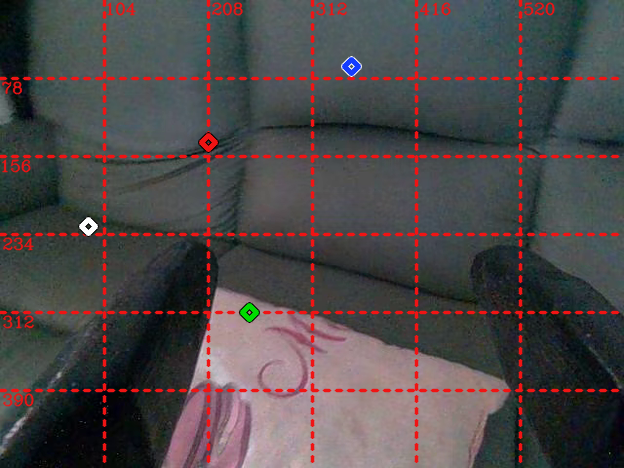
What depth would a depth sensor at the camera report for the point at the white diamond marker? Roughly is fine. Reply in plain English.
87 cm.
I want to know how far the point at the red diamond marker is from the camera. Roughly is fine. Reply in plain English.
Somewhere near 80 cm.
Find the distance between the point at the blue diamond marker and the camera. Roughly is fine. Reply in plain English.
I'd say 63 cm.
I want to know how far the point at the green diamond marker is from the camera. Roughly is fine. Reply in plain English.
Its depth is about 49 cm.
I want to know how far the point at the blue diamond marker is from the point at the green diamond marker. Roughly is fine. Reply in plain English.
Roughly 41 cm in a straight line.
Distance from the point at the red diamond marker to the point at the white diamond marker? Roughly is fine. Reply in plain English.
About 34 cm apart.
